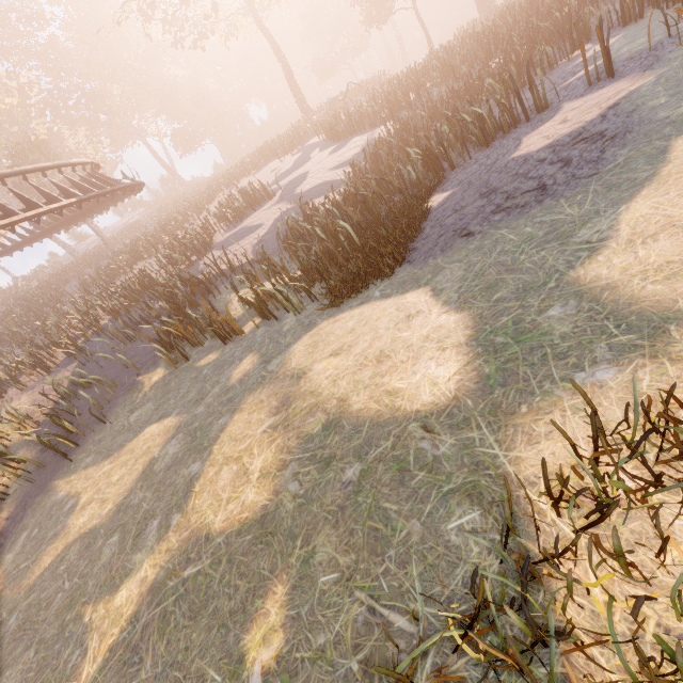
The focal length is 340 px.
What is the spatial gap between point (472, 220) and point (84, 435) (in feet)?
35.5

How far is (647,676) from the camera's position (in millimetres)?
1287

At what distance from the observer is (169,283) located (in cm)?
1323

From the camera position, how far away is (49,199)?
13.7 meters

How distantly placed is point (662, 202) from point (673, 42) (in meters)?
6.74

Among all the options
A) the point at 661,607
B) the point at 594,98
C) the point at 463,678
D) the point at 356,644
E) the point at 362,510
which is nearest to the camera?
the point at 661,607

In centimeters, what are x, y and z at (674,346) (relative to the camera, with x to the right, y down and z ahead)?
(225, 3, 230)

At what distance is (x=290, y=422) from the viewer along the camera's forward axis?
4.41m

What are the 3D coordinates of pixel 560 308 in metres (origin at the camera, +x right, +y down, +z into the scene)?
(2.03, -0.30, 3.16)

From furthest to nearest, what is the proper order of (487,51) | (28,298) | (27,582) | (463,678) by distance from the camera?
(28,298) > (487,51) > (27,582) > (463,678)

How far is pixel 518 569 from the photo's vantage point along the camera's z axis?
170 centimetres

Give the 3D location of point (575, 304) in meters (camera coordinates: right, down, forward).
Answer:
(2.12, -0.33, 3.10)

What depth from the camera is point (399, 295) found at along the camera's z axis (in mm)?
5402

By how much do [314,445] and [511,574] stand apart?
7.39 feet

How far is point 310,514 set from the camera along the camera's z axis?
3033mm

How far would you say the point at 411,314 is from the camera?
4.71m

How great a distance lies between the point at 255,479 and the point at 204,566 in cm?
91

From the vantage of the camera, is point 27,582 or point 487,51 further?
point 487,51

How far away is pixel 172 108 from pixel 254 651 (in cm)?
7200

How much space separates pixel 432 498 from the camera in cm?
247

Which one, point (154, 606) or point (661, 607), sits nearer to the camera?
point (661, 607)

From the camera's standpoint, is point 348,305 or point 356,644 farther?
point 348,305

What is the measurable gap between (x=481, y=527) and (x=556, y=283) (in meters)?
2.56
